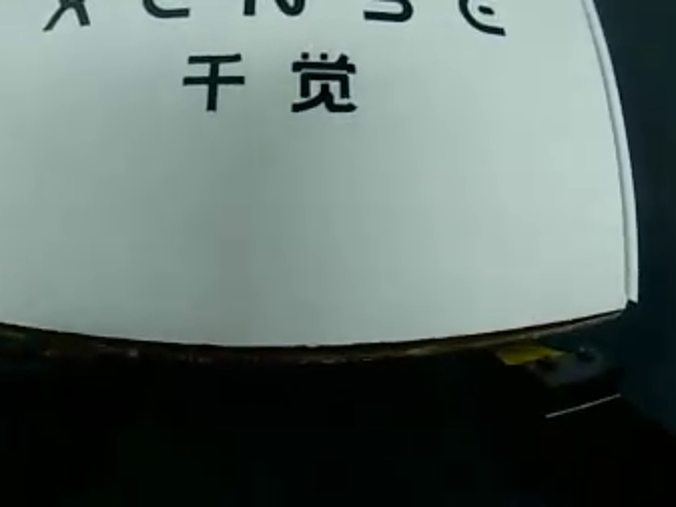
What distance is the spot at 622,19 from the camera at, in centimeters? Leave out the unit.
15.6

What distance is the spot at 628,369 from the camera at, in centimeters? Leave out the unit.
15.0

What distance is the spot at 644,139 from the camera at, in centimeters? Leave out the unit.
15.5

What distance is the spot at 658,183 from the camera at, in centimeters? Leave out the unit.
15.6

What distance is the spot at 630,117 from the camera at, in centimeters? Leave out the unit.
15.2

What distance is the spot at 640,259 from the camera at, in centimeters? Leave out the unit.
15.2

